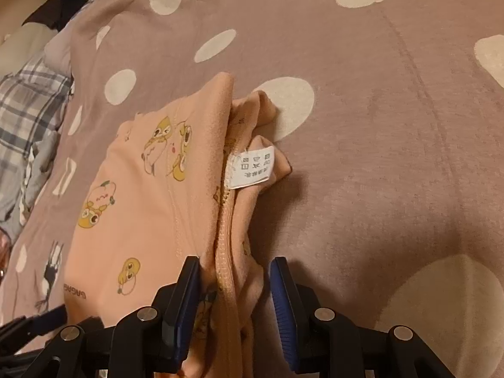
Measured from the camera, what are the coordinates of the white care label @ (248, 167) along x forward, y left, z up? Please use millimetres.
[124, -4, 15]
